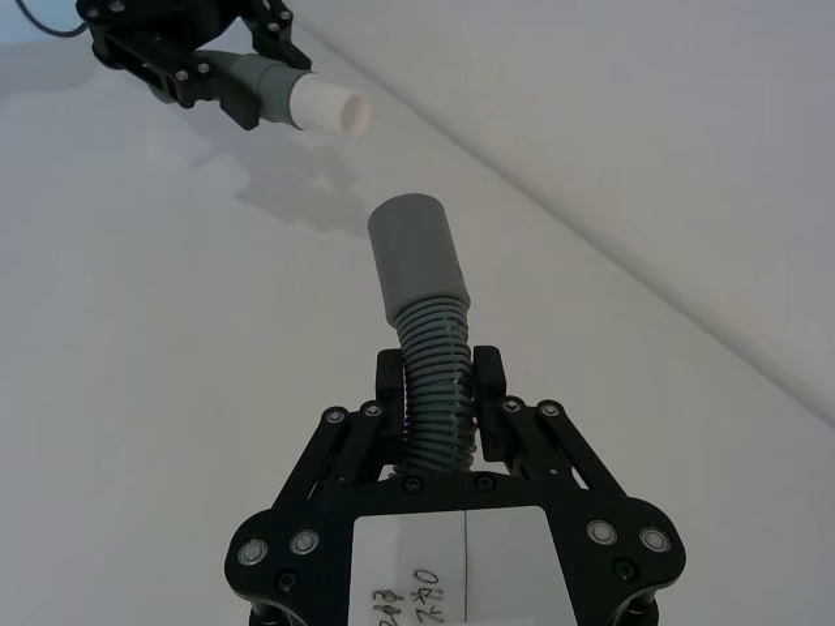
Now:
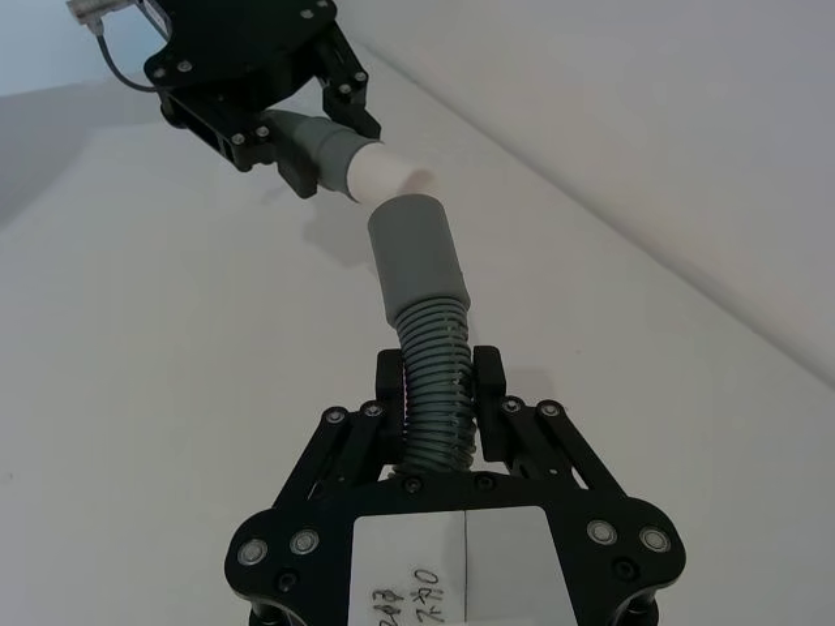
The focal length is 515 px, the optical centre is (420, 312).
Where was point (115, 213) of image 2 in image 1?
[41, 172]
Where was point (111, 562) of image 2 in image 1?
[26, 517]
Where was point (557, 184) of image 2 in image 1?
[497, 161]
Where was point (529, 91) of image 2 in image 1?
[470, 68]
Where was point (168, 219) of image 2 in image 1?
[100, 180]
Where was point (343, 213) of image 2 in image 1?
[284, 179]
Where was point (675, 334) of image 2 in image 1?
[601, 301]
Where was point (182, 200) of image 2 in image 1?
[115, 161]
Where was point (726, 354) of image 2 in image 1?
[646, 319]
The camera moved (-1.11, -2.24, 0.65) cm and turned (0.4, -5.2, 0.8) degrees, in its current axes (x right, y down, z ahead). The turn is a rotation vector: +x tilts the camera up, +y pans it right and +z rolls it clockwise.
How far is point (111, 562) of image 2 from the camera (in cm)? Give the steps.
Match in image 1: (26, 517)
Lens distortion: small
Corrected for the turn = (26, 517) rotated by (-0.4, 5.2, -0.8) degrees = (97, 513)
Shift in y = 513 - 562 = -49 px
Pixels from centre = 513 - 312 = 201 px
Depth = (focal length × move down - pixels from centre × move ahead) / shift = (515 × (-2.24) - 201 × 0.65) / (-49) = (-1153.6 - 130.65) / (-49) = -1284.25 / (-49) = 26.2 cm
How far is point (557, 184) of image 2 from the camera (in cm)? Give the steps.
Match in image 1: (497, 161)
Lens distortion: small
Corrected for the turn = (497, 161) rotated by (-0.4, 5.2, -0.8) degrees = (543, 161)
Shift in y = 161 - 184 = -23 px
Pixels from centre = 161 - 312 = -151 px
Depth = (focal length × move down - pixels from centre × move ahead) / shift = (515 × (-2.24) - (-151) × 0.65) / (-23) = (-1153.6 - (-98.15)) / (-23) = -1055.45 / (-23) = 45.9 cm
